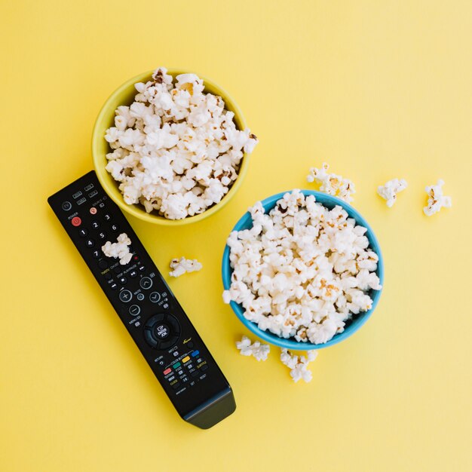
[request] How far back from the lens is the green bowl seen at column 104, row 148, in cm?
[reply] 64.0
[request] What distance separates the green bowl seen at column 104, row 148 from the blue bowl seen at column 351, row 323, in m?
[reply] 0.233
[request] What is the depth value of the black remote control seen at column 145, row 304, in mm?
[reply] 672
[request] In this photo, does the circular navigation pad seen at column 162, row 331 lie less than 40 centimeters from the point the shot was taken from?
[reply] nope
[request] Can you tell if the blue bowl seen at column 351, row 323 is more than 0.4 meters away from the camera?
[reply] yep
